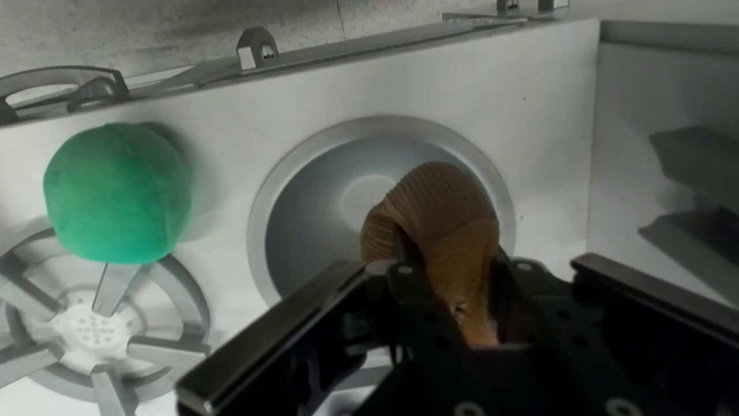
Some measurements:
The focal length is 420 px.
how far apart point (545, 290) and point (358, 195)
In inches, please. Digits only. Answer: 5.9
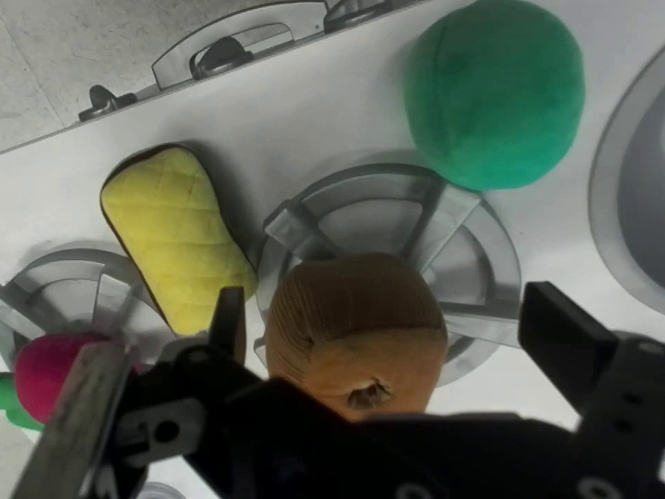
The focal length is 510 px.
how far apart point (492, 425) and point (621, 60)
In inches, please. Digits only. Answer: 7.2
